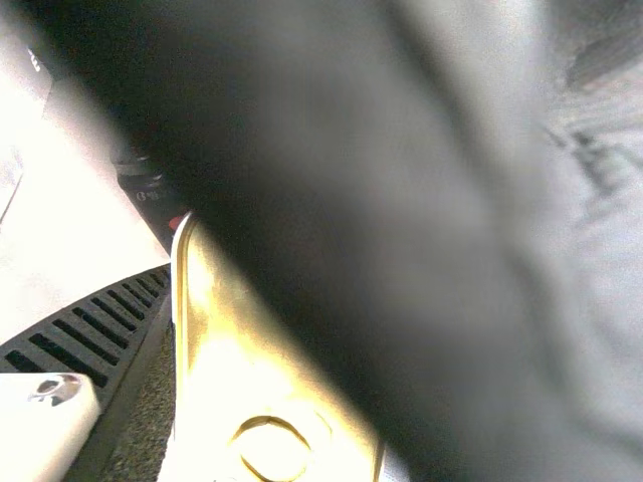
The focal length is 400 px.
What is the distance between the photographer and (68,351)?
2.95 inches

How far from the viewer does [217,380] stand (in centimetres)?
9.8

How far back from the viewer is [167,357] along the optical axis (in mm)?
89

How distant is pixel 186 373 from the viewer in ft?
0.317

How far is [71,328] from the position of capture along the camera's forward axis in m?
0.080

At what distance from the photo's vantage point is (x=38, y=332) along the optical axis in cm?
7.7

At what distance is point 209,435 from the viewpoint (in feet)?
0.323

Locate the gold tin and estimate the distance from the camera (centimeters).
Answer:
(231, 341), 9.8 centimeters

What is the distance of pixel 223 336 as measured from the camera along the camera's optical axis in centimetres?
9.8

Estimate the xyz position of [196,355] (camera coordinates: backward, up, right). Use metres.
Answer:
(-0.097, -0.028, -0.031)
